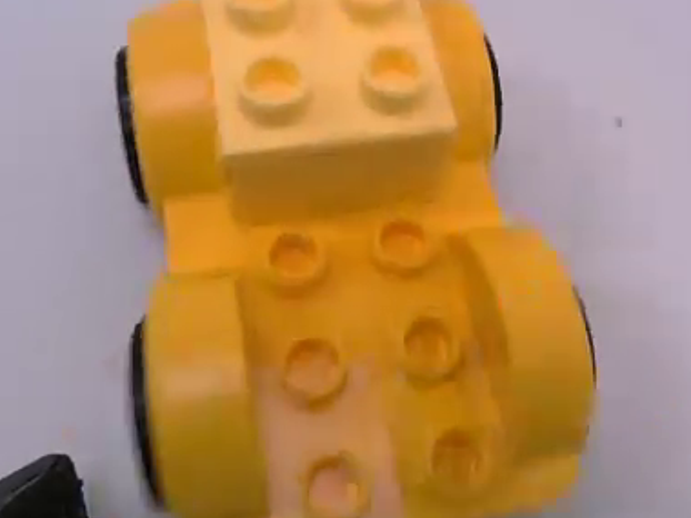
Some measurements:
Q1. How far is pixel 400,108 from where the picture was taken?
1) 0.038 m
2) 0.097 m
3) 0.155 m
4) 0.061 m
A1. 2) 0.097 m

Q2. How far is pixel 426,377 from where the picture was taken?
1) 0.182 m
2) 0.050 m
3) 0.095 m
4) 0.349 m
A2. 3) 0.095 m

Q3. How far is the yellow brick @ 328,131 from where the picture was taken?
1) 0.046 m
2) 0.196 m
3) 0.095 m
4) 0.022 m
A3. 3) 0.095 m

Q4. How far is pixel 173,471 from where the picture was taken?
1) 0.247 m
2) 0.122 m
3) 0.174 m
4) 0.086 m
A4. 4) 0.086 m

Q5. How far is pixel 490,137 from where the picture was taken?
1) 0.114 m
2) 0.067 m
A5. 1) 0.114 m

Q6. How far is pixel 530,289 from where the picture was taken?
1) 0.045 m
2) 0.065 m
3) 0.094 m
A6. 3) 0.094 m

